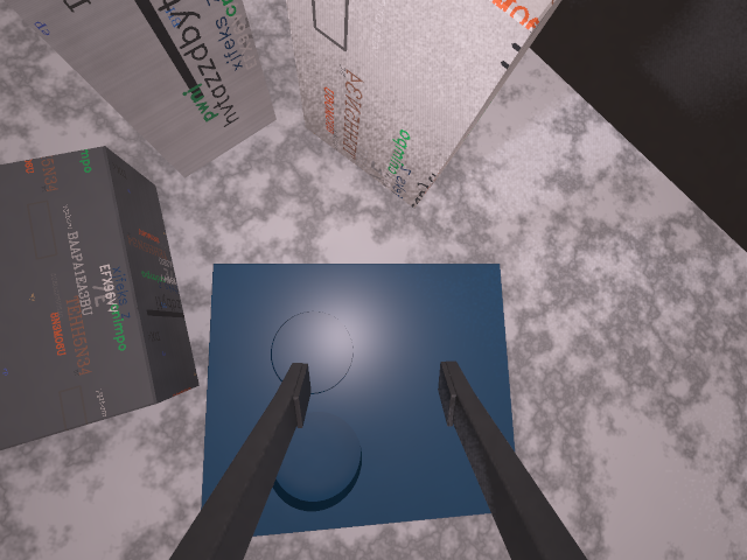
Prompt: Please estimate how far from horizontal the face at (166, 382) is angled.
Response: 90°

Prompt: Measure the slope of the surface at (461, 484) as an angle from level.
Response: 0°

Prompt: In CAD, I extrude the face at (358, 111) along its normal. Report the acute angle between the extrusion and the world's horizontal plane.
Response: 0°

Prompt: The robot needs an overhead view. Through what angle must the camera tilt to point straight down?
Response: 11°

